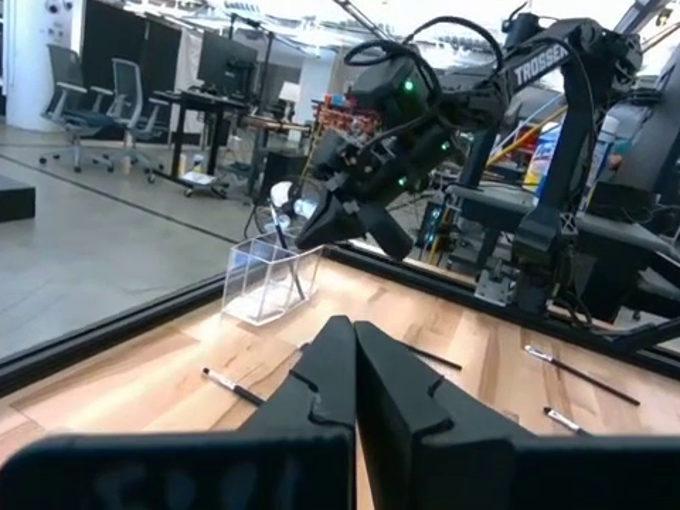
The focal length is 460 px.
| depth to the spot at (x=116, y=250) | 216.8 centimetres |
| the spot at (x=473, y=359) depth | 43.4 centimetres |
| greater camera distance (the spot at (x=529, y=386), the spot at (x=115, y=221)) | the spot at (x=115, y=221) |
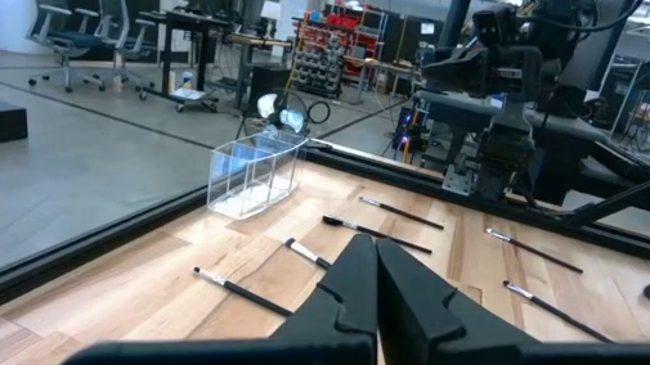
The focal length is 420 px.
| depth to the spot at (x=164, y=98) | 317.2 centimetres |
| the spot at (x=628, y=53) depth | 334.1 centimetres |
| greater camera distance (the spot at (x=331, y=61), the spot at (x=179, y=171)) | the spot at (x=331, y=61) |
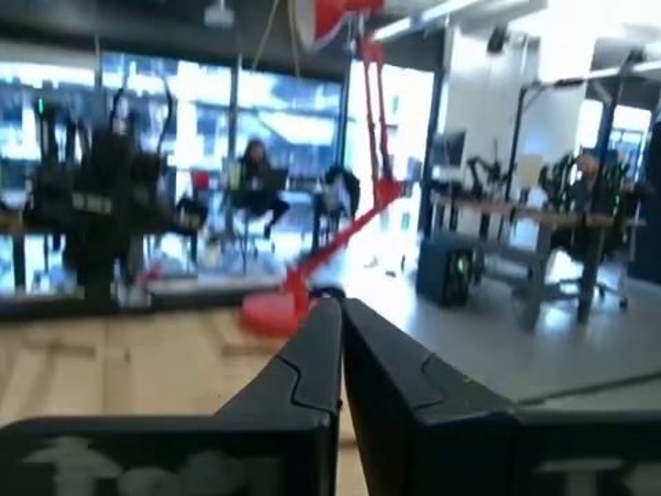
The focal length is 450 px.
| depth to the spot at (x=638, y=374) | 268.4 centimetres |
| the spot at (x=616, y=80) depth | 450.6 centimetres |
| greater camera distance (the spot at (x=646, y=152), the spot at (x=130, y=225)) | the spot at (x=646, y=152) |
